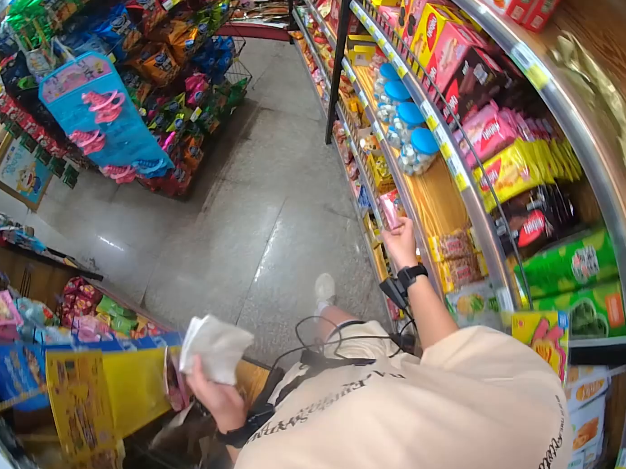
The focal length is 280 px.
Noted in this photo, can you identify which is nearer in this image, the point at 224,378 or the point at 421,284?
the point at 224,378

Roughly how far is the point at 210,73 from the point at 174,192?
0.717 meters

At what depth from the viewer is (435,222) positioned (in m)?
0.798

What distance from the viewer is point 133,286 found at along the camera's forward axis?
4.563 feet

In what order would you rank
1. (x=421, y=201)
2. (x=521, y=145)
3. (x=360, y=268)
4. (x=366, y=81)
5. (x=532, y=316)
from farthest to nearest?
(x=360, y=268)
(x=366, y=81)
(x=421, y=201)
(x=521, y=145)
(x=532, y=316)

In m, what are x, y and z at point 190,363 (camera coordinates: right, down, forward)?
(-0.183, 0.190, 0.350)

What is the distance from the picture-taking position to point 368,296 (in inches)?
56.04

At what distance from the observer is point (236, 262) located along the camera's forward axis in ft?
4.811

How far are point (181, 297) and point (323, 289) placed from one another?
798 mm

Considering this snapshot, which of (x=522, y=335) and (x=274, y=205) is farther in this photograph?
(x=274, y=205)

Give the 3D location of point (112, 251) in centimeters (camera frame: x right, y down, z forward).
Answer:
(-131.2, 10.6, 146.2)

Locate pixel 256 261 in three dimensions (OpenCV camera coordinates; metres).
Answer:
(-0.300, 0.146, 1.461)

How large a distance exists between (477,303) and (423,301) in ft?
1.007

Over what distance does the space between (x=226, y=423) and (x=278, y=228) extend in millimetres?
1230

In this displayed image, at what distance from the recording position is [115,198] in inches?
60.34

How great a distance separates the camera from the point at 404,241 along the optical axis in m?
0.531

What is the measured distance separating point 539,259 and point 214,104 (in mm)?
1882

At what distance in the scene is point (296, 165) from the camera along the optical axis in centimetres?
164.7

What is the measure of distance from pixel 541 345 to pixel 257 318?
1.287m

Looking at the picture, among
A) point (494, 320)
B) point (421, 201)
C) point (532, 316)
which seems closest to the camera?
point (532, 316)

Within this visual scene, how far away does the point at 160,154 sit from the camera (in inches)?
37.61

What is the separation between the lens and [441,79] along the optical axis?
20.10 inches

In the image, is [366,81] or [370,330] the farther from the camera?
[366,81]
